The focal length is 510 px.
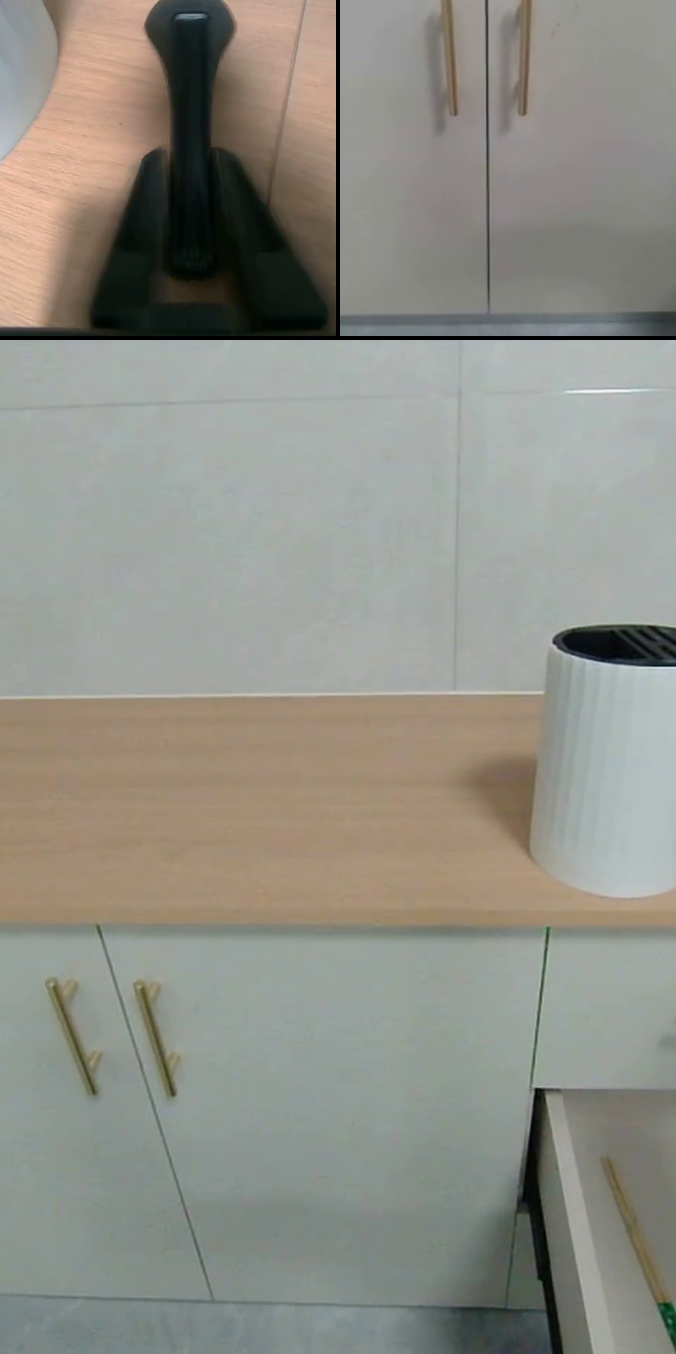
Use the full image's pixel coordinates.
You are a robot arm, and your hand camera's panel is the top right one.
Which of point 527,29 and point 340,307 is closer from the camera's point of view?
point 527,29

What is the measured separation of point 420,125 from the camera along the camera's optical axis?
25.68 inches

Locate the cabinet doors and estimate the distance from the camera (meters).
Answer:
(626, 124), 0.671 meters

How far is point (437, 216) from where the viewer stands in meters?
0.767

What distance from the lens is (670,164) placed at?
72.0cm

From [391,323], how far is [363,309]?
140 millimetres

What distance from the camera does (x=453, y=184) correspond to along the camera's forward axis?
2.378 feet

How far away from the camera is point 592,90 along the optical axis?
0.633 metres

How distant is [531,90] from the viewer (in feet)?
2.060

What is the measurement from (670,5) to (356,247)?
0.572 m

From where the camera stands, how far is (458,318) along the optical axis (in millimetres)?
1039

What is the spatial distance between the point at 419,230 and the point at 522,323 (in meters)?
0.393

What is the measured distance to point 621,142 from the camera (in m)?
0.690

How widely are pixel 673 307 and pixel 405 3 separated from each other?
0.744 meters

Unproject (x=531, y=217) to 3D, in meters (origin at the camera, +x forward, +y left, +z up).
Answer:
(0.782, -0.035, -0.078)

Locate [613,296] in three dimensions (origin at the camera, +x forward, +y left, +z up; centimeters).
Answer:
(93.6, -19.1, -23.7)

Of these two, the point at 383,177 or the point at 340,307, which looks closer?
the point at 383,177

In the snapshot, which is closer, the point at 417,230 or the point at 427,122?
the point at 427,122
